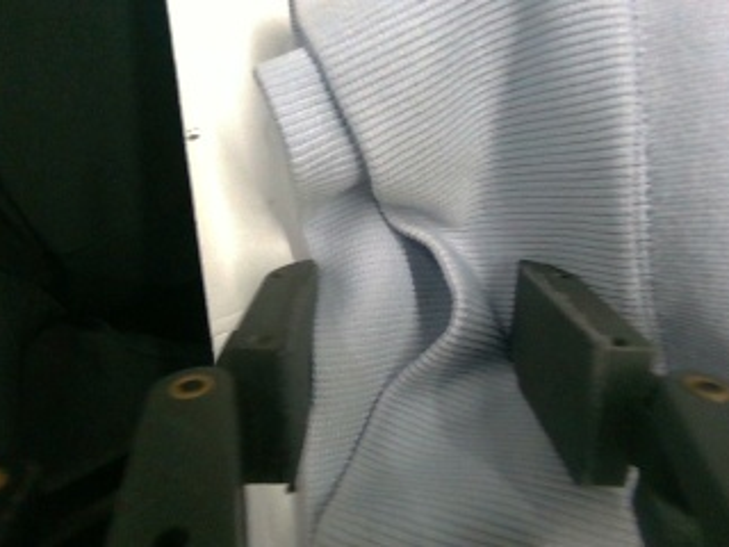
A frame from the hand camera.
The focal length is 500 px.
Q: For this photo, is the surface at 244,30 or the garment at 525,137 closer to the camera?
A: garment at 525,137
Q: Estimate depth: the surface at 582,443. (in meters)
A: 0.074
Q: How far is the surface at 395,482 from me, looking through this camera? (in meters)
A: 0.092
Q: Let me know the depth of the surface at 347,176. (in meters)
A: 0.110
